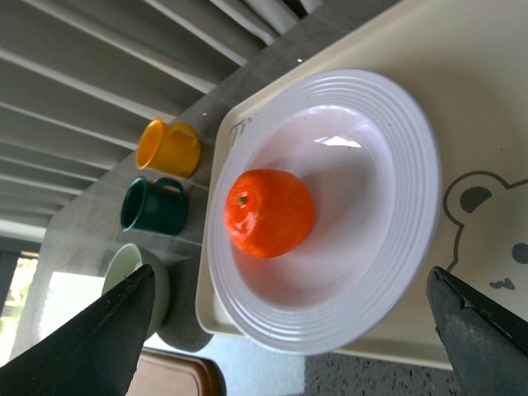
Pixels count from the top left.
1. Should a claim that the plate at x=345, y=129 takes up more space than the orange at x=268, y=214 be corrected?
no
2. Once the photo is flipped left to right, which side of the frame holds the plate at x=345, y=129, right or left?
left
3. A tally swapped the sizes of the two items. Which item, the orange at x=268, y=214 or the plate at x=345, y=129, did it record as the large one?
the orange
